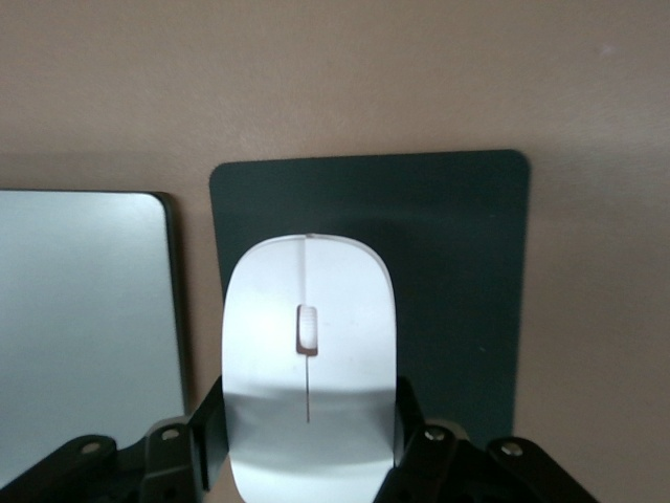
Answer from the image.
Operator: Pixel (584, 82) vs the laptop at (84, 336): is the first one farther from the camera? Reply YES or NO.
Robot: NO
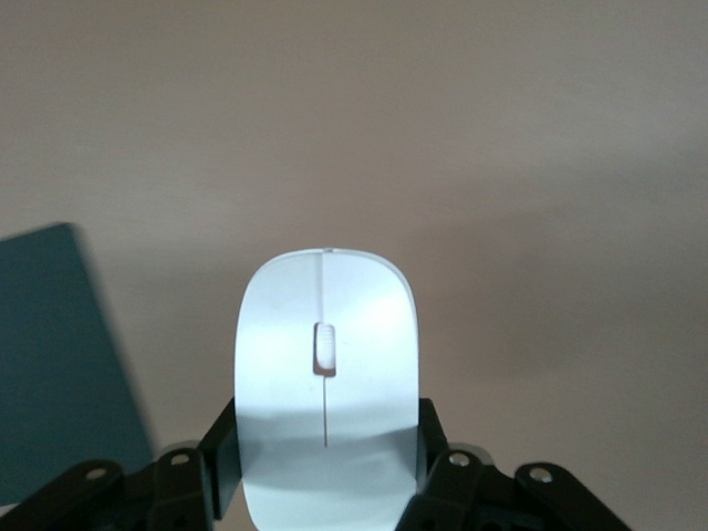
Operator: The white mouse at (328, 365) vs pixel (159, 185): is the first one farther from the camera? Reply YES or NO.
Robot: NO
